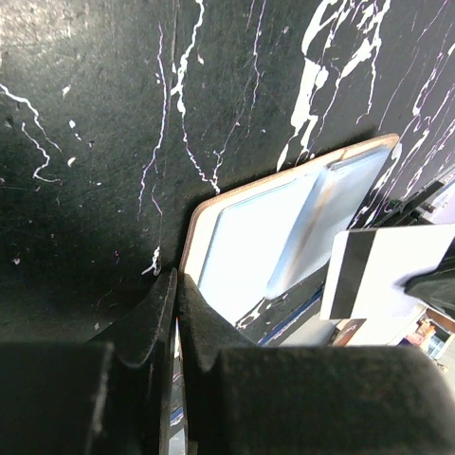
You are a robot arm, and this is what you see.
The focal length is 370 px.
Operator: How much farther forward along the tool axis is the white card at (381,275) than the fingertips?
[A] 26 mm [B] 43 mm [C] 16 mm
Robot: A
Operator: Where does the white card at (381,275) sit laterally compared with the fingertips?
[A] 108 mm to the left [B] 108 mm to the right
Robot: B
